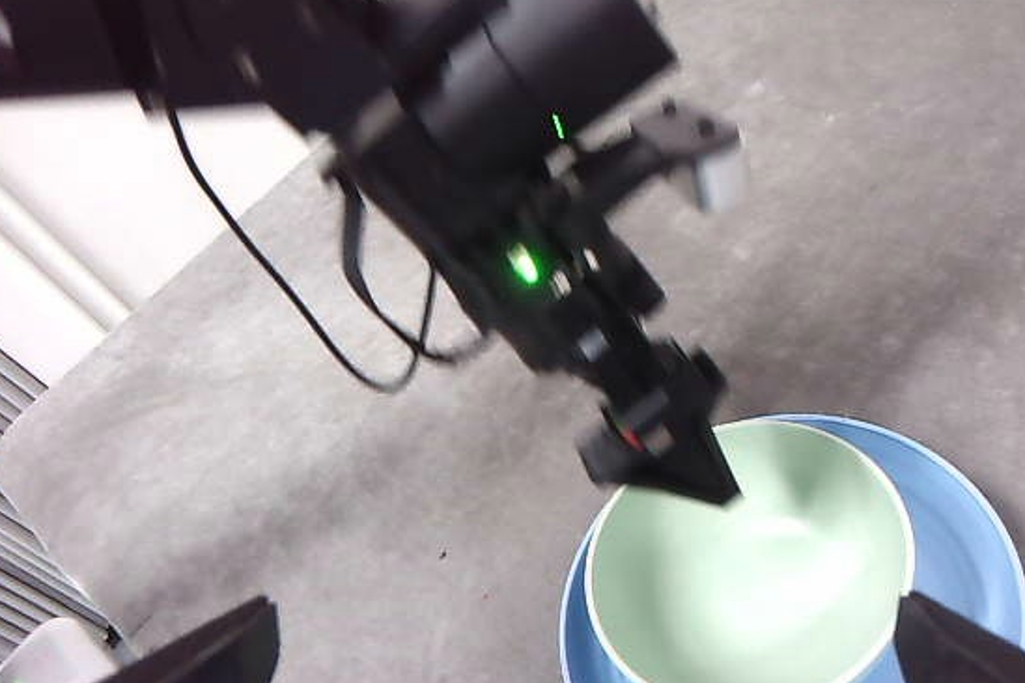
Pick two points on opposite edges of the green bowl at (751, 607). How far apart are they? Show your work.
Physical size ≈ 13.3 cm
Edge pixels: (616, 664), (895, 487)
Apparent size = sqrt((895 - 616)^2 + (664 - 487)^2) = 330 px
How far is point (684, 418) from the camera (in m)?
0.317
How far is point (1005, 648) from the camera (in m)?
0.102
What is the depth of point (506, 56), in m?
0.241
